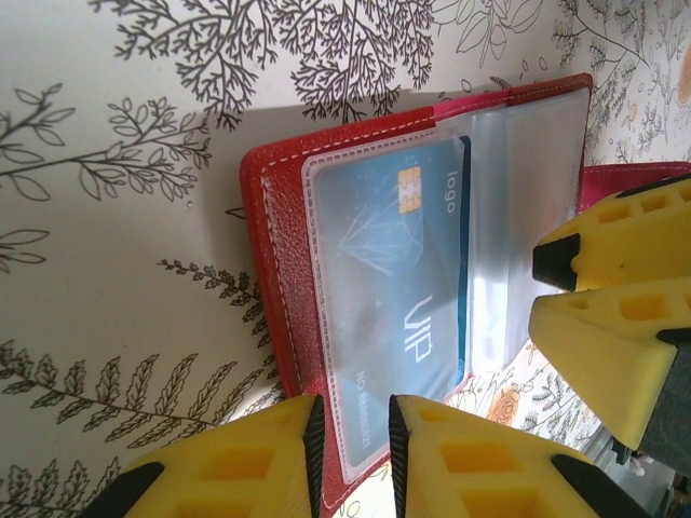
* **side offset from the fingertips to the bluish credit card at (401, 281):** 12 mm right
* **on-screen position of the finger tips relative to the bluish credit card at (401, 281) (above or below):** below
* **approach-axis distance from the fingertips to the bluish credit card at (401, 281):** 29 mm
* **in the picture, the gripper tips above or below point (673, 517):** above
